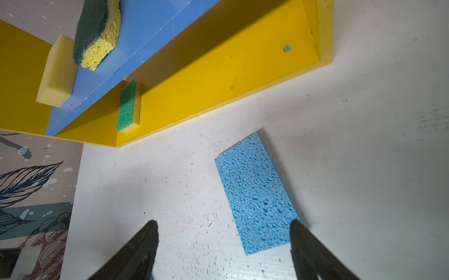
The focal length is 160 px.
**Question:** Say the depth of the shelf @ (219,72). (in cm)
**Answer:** 26.8 centimetres.

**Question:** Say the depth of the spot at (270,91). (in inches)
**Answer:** 8.8 inches.

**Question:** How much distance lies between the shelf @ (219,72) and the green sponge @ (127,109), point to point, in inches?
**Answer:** 10.1 inches.

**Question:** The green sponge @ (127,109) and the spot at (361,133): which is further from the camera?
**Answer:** The green sponge @ (127,109).

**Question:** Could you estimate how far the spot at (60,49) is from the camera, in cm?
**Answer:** 26.0 centimetres.

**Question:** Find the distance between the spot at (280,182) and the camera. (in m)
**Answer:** 0.178 metres.

